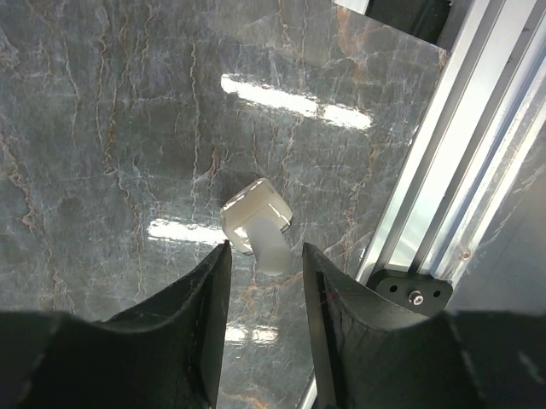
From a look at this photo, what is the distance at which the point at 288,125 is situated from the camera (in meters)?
0.191

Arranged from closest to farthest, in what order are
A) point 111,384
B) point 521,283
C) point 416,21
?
1. point 111,384
2. point 416,21
3. point 521,283

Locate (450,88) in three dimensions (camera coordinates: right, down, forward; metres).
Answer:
(0.109, -0.071, 0.202)

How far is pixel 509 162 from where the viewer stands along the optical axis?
0.229m

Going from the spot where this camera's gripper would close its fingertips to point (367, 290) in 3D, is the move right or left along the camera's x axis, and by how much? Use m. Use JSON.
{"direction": "right", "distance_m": 0.031}

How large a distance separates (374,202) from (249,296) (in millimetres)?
106

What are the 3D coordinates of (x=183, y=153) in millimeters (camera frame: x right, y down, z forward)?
(-48, -28, 184)

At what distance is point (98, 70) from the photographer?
16.0 centimetres

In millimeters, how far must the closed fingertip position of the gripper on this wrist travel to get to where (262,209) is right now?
28

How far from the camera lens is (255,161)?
0.637ft

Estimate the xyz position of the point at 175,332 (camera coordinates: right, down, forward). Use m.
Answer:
(-0.018, 0.023, 0.061)

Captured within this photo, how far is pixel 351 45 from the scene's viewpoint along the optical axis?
18.1 cm

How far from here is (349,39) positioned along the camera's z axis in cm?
18.0

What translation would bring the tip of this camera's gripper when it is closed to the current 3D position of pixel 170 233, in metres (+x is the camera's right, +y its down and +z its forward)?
(-0.059, -0.004, 0.051)

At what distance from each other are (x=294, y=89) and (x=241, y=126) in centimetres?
3.6

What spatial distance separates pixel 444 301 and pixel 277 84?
211 mm

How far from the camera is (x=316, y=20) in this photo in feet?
0.568

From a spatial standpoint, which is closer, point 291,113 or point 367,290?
point 367,290

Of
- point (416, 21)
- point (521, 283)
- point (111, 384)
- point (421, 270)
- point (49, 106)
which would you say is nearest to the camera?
point (111, 384)

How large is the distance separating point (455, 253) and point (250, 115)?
0.186m

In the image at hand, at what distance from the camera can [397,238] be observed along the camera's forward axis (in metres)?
0.238

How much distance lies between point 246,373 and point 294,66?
221mm

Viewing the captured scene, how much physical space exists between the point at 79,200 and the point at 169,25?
103 millimetres

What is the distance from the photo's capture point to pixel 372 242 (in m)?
0.234

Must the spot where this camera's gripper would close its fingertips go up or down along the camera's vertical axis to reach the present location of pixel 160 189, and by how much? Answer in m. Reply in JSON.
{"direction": "up", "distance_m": 0.030}

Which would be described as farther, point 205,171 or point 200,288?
point 205,171
